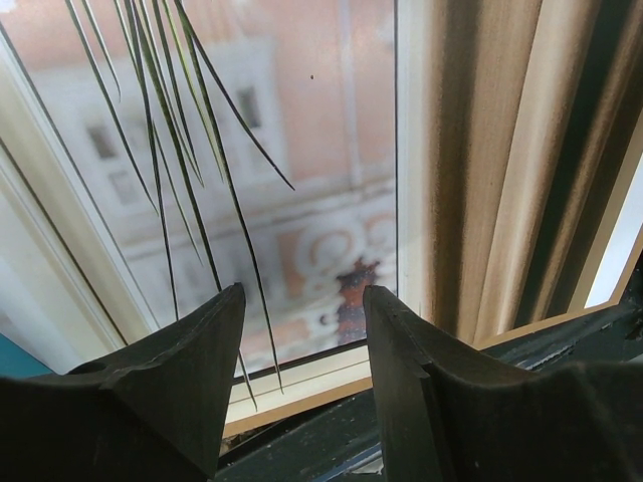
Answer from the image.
<question>how far away is point x=224, y=407 from the camera in this shot
Give it in inches. Digits only.</question>
<answer>4.4</answer>
<question>how far away is point x=284, y=58 from the camera in this shot
Give it in inches. Digits only.</question>
<answer>4.2</answer>
<question>how far away is point x=27, y=295 from the camera in this shot
Give it in inches. Digits only.</question>
<answer>4.9</answer>
<question>how far away is point x=322, y=387 from the camera in this shot
Give it in inches. Digits only.</question>
<answer>7.6</answer>
<question>how far away is point x=203, y=387 from the camera in this shot
Give it in inches. Digits only.</question>
<answer>3.6</answer>
<question>how far away is point x=489, y=73 from the camera in this shot
Give it in inches. Digits only.</question>
<answer>4.9</answer>
<question>Please tell me the depth of point x=275, y=418 as seen from the camera. Give it in inches. Digits only.</question>
<answer>7.8</answer>
<question>how far is it point x=203, y=387 to point x=322, y=387
Give it in inches. Digits only.</question>
<answer>4.4</answer>
